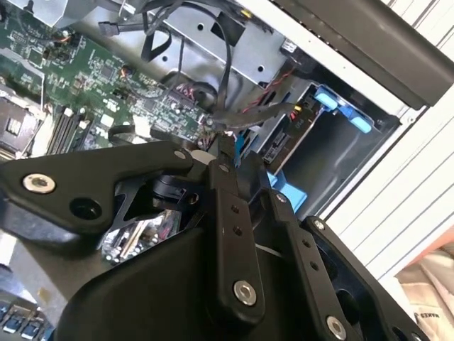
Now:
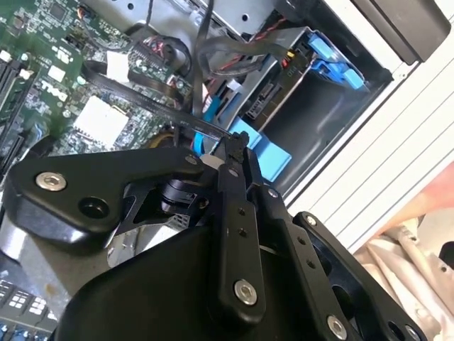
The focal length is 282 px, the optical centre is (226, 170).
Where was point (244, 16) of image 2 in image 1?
[260, 67]
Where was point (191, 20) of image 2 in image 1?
[217, 64]
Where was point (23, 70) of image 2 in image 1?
[81, 122]
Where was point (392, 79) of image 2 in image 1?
[400, 124]
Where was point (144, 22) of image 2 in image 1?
[177, 70]
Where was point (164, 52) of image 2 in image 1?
[195, 94]
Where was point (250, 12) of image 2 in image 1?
[264, 63]
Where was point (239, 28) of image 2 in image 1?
[256, 78]
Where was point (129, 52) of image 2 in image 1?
[165, 98]
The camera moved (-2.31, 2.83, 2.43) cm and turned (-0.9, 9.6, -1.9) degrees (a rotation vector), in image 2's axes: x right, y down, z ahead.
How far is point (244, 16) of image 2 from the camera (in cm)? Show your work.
Match in image 1: (260, 67)
Lens distortion: small
Corrected for the turn = (260, 67) rotated by (0.9, -9.6, 1.9) degrees = (216, 63)
Parallax in y = 63 - 16 = 47 px
Pixels from centre = 63 - 170 = -107 px
Depth = (focal length * move down - pixels from centre * move ahead) / parallax = (282 * 2.83 - (-107) * 2.43) / 47 = (798.06 - (-260.01)) / 47 = 1058.07 / 47 = 22.5 cm
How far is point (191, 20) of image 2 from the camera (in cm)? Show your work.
Match in image 1: (217, 64)
Lens distortion: small
Corrected for the turn = (217, 64) rotated by (0.9, -9.6, 1.9) degrees = (173, 56)
Parallax in y = 56 - 20 = 36 px
Pixels from centre = 56 - 170 = -114 px
Depth = (focal length * move down - pixels from centre * move ahead) / parallax = (282 * 2.83 - (-114) * 2.43) / 36 = (798.06 - (-277.02)) / 36 = 1075.08 / 36 = 29.9 cm
